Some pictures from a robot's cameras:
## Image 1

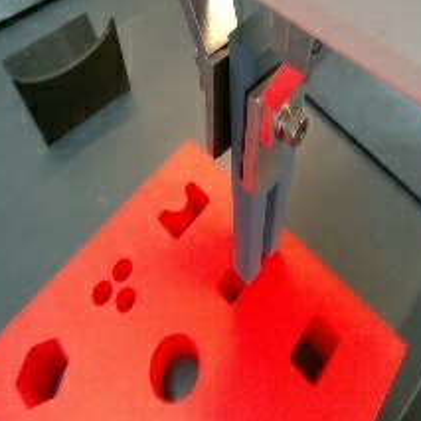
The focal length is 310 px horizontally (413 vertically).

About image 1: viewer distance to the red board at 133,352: 22.5 cm
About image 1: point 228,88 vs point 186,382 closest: Point 228,88
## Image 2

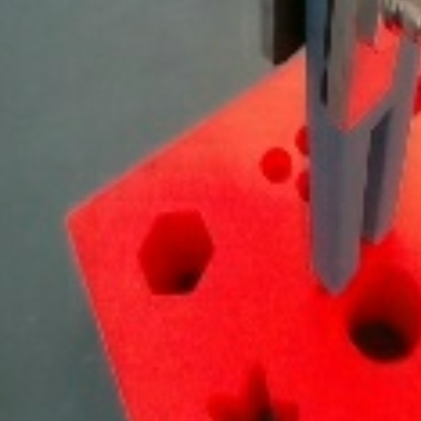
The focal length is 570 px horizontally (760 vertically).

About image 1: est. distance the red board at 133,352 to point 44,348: 7.1 cm
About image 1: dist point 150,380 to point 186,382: 4.9 cm
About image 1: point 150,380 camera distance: 21.9 cm
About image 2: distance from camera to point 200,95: 36.5 cm
